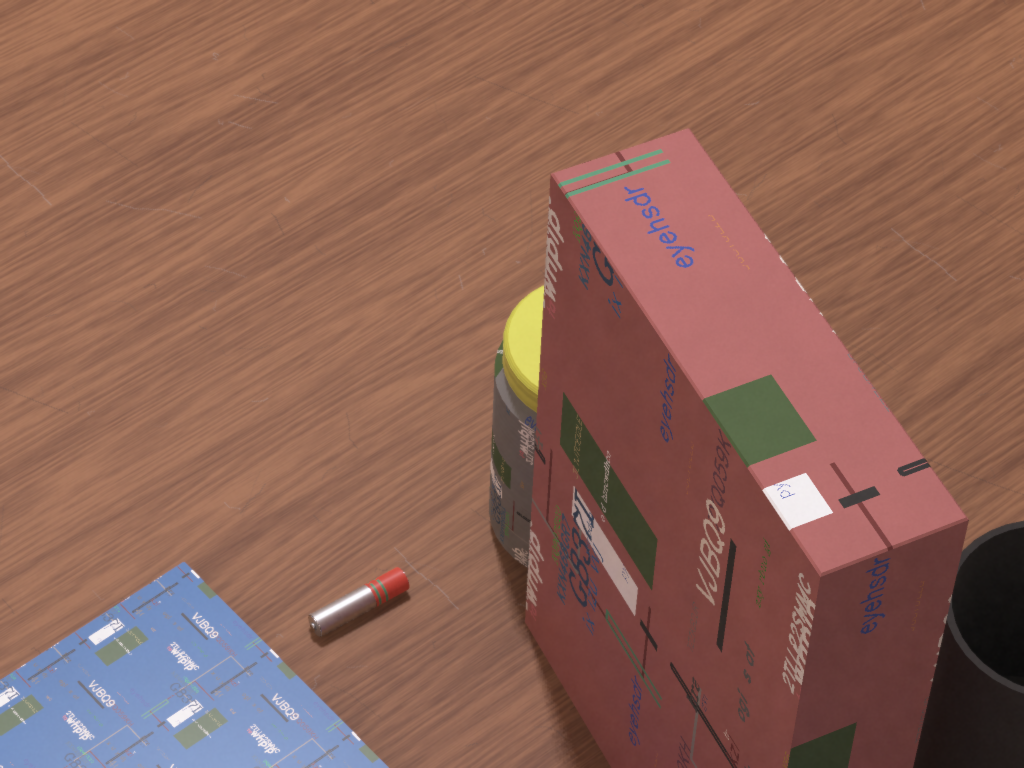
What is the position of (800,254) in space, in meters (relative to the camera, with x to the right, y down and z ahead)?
(0.132, -0.059, 1.488)

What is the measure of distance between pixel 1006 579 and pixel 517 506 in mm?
202

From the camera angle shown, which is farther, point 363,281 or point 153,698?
point 363,281

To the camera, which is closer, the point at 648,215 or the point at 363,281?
the point at 648,215

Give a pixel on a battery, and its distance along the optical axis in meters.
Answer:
(358, 602), 1.342 meters

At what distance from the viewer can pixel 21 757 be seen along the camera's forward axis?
50.76 inches

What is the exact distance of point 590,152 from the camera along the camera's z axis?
1.52m

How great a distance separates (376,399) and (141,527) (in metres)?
0.12

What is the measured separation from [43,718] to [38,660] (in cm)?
2.9

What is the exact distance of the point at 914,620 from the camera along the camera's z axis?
1083 millimetres

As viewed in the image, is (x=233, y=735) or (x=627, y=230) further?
(x=233, y=735)

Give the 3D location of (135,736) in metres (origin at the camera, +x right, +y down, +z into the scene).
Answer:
(-0.150, 0.141, 1.297)

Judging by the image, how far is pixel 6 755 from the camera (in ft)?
4.23

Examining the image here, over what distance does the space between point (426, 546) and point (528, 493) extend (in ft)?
0.23

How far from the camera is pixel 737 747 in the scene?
115.8 cm

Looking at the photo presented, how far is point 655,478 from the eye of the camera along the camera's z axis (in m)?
1.15

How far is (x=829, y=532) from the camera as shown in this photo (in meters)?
1.04

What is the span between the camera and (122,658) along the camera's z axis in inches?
52.02
